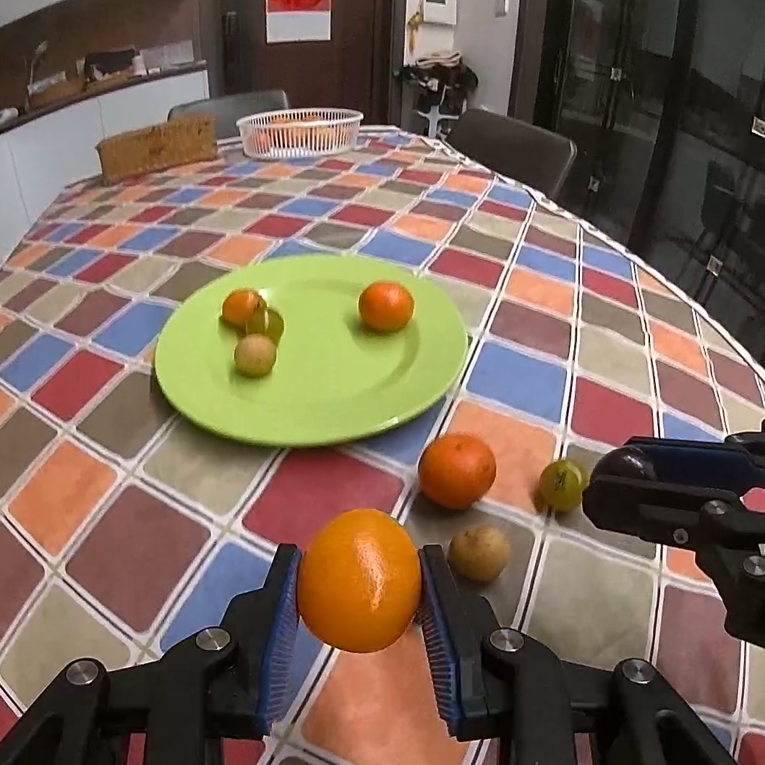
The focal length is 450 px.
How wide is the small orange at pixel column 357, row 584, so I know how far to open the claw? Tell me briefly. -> Close to 3.1 cm.
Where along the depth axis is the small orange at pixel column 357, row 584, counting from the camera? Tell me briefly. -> 10.1 cm or so.
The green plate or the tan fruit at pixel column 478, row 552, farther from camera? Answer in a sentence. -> I think the green plate.
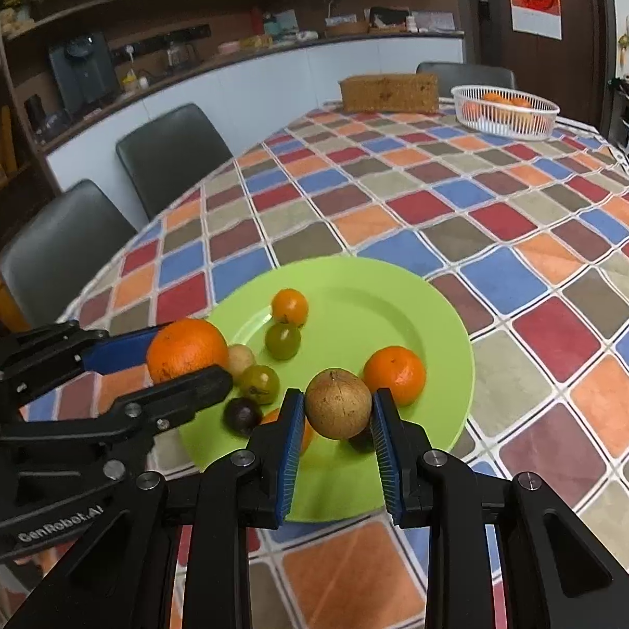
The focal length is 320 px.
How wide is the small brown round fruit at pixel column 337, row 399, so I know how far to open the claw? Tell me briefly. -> Close to 2.4 cm.
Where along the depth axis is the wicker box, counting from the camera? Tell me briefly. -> 68.4 cm or so.
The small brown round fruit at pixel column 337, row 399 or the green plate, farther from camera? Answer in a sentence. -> I think the green plate.
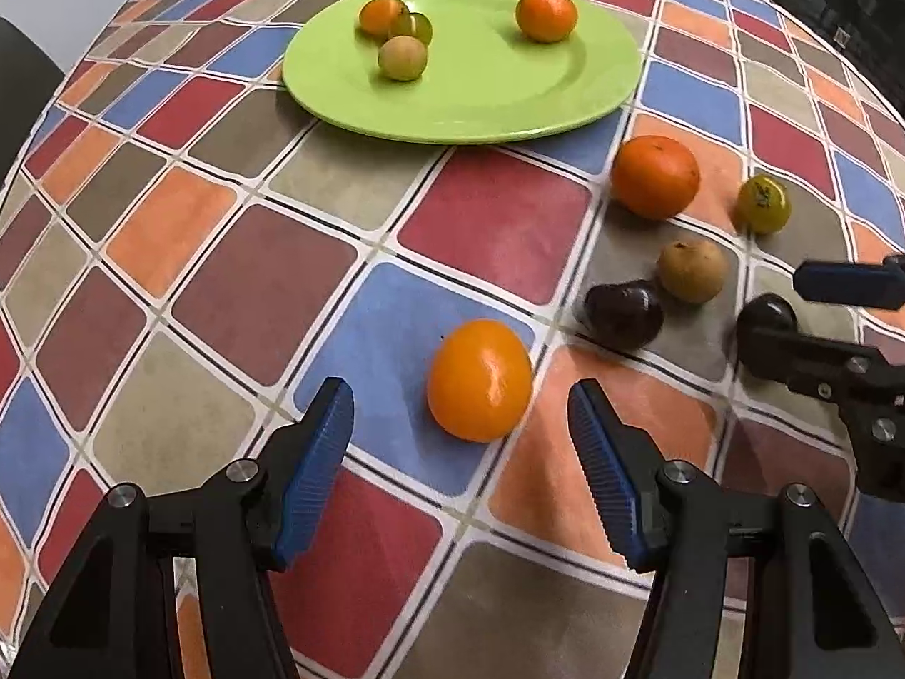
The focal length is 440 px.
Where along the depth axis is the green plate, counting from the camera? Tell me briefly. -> 22.9 cm or so.
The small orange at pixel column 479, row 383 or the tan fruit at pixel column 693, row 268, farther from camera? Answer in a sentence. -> I think the tan fruit.
